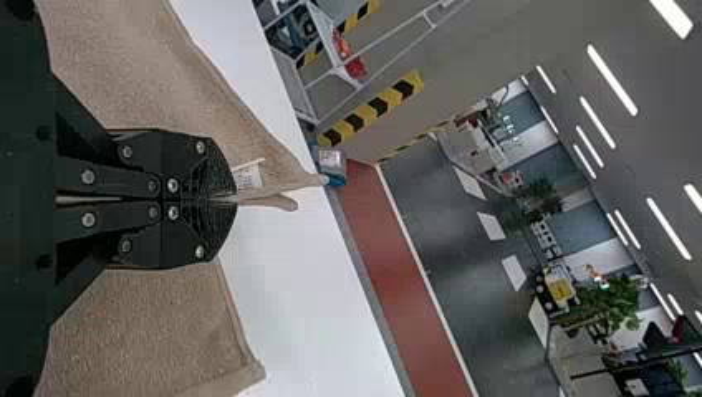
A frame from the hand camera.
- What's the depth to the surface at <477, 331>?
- 3.58 m.
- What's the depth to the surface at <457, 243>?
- 4.52 m.
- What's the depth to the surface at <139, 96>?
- 0.32 m.
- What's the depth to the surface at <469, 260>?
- 4.59 m.
